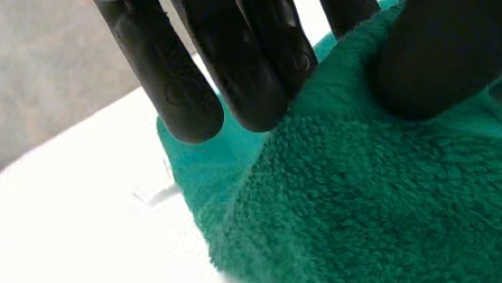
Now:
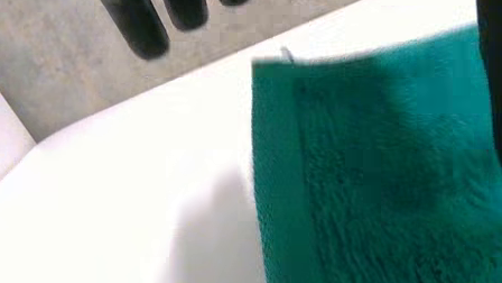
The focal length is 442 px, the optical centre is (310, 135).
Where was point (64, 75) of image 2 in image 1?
[6, 116]
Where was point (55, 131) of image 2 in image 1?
[4, 166]
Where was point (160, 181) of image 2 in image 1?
[93, 202]
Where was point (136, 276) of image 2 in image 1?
[76, 271]
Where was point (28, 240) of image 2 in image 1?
out of view
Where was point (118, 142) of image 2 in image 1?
[60, 171]
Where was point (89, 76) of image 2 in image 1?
[28, 115]
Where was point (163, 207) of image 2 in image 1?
[94, 221]
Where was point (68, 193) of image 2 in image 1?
[23, 219]
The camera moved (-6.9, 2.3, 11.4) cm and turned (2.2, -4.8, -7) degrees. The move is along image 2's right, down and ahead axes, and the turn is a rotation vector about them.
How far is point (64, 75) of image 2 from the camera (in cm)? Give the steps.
Match in image 1: (6, 116)
Lens distortion: small
Corrected for the turn = (6, 116) rotated by (-2.2, 4.8, 7) degrees = (61, 101)
Disparity in y = 101 − 75 = 26 px
Pixels from centre = 101 − 135 = -34 px
Depth = (focal length × move down − pixels from centre × move ahead) ÷ disparity = (442 × 2.3 − (-34) × 11.4) ÷ 26 = (1016.6 − (-387.6)) ÷ 26 = 1404.2 ÷ 26 = 54.0 cm
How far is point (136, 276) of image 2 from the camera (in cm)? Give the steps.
Match in image 1: (76, 271)
Lens distortion: small
Corrected for the turn = (76, 271) rotated by (-2.2, 4.8, 7) degrees = (104, 257)
Disparity in x = 104 − 136 = -32 px
Pixels from centre = 104 − 310 = -206 px
Depth = (focal length × move right − pixels from centre × move ahead) ÷ disparity = (442 × (-6.9) − (-206) × 11.4) ÷ (-32) = (-3049.8 − (-2348.4)) ÷ (-32) = -701.4 ÷ (-32) = 21.9 cm
